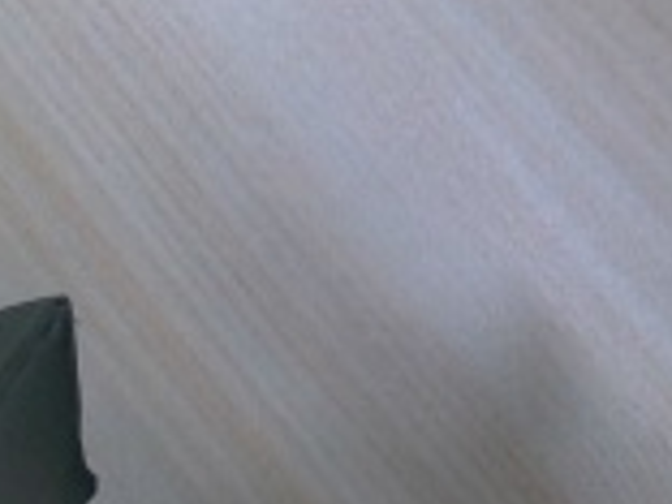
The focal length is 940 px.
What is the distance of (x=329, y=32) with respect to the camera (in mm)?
140

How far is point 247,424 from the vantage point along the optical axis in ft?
0.450

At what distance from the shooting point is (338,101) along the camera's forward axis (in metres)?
0.140

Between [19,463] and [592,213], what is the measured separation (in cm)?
9.2

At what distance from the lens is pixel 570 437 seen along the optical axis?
0.455 ft

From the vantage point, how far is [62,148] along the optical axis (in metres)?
0.138

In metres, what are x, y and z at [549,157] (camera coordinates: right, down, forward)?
(0.032, -0.014, 0.140)

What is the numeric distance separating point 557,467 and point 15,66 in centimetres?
10.0

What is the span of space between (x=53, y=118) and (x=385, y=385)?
6.3 cm

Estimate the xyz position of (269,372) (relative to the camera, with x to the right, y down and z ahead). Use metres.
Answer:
(-0.010, 0.018, 0.138)

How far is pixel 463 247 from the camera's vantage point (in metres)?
0.139

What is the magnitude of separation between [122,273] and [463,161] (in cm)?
5.3

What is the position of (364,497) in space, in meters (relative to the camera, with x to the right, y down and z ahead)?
(0.004, 0.036, 0.137)

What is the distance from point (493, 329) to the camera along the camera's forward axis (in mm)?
139

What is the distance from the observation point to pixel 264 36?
14.0 centimetres

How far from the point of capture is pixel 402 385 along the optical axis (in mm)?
138

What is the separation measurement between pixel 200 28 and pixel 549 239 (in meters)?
0.060
